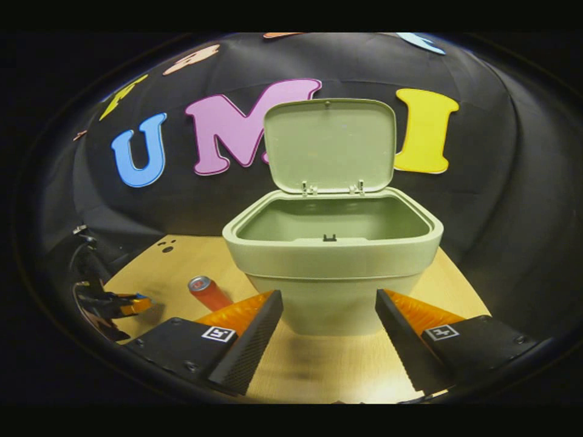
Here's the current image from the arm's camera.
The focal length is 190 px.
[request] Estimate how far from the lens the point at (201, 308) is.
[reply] 35.9 cm from the camera.
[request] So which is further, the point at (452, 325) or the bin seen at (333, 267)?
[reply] The bin seen at (333, 267) is more distant.
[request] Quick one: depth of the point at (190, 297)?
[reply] About 39.3 cm.
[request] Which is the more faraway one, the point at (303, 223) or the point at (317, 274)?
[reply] It's the point at (303, 223).
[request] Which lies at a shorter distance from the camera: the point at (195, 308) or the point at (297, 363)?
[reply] The point at (297, 363), it seems.
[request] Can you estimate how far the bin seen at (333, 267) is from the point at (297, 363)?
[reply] I get 24.1 cm.
